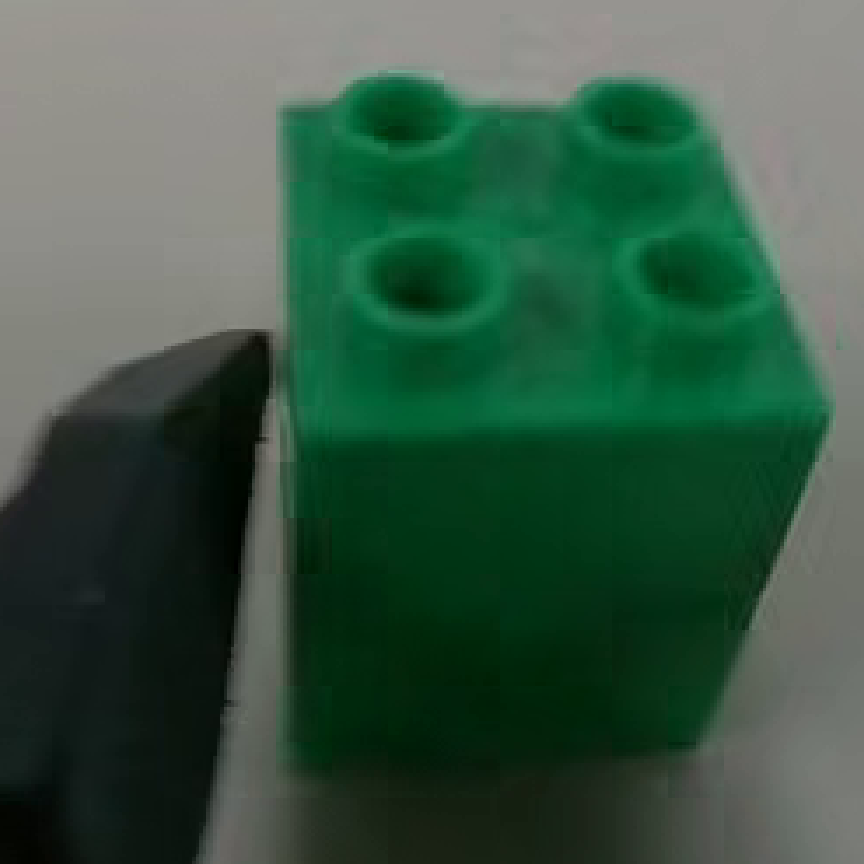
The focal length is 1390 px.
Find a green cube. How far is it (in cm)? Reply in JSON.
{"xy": [547, 418], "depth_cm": 8.2}
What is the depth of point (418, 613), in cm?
9.3
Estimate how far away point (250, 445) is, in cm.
9.4
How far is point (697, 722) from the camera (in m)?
0.106
